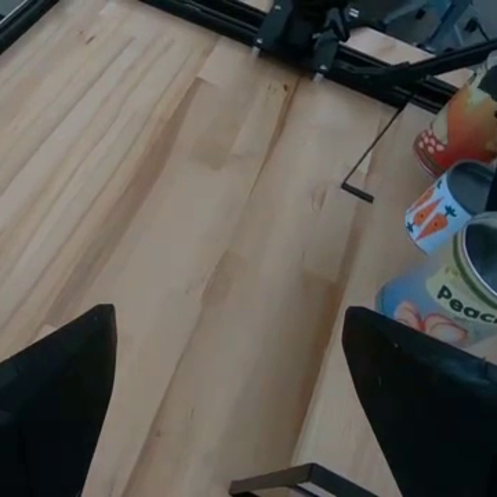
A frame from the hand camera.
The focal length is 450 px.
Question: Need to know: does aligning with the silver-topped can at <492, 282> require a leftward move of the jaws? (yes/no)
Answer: no

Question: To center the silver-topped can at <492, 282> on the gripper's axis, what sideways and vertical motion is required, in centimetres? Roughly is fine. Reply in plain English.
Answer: In the gripper's own frame, pointing the fingers straight at the silver-topped can at <492, 282> calls for a shift of 16 centimetres to the right and 5 centimetres down.

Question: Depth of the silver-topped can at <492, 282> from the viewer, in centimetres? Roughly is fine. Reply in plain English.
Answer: The distance from the camera to the silver-topped can at <492, 282> comes out to 26 centimetres.

